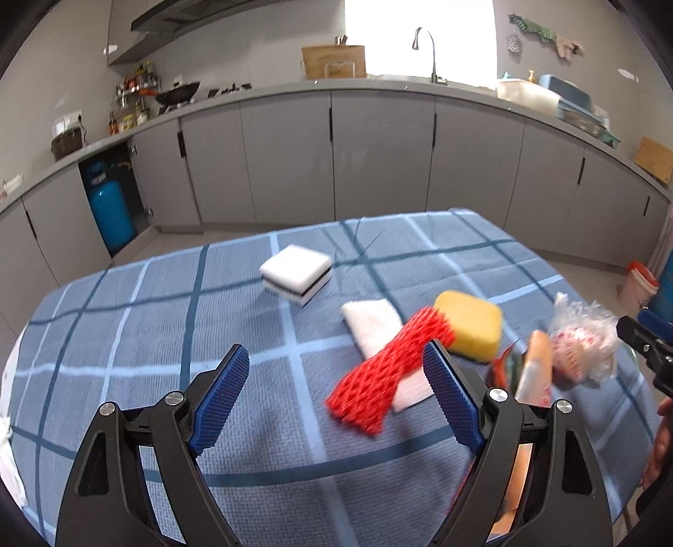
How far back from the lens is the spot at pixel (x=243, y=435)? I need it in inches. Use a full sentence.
The spot at pixel (x=243, y=435) appears at a camera distance of 6.1 inches.
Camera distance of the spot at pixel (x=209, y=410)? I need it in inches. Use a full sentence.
The z-distance from the camera to the spot at pixel (x=209, y=410) is 2.8 inches.
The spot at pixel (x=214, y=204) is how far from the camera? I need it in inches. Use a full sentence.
From the look of it, the spot at pixel (x=214, y=204) is 51.2 inches from the camera.
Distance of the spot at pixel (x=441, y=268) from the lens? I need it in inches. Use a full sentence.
From the lens, the spot at pixel (x=441, y=268) is about 11.8 inches away.
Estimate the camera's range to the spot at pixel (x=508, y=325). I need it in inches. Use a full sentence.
Relative to the camera, the spot at pixel (x=508, y=325) sits at a depth of 8.8 inches.
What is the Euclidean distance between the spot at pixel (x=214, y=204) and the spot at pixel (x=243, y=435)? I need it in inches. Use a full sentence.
As the crow flies, the spot at pixel (x=214, y=204) to the spot at pixel (x=243, y=435) is 54.7 inches.
